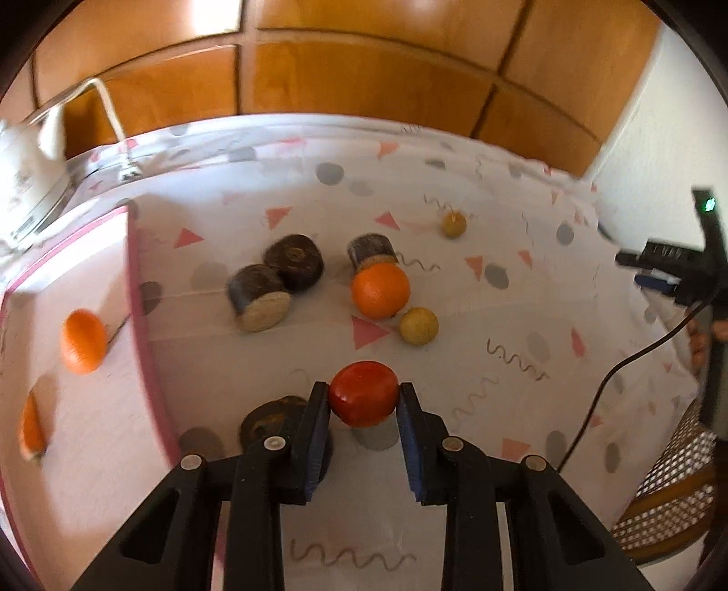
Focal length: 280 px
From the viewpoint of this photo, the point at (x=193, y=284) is 17.5 cm away.
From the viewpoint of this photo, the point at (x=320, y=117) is 31.3 cm away.
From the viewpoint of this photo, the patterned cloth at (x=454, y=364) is 18.6 cm away.
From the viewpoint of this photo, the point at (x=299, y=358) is 16.6 cm away.
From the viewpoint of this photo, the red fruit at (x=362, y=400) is 10.6 cm away.
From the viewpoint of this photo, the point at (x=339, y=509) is 12.2 cm away.
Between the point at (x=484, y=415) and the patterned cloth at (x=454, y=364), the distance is 4.2 cm.
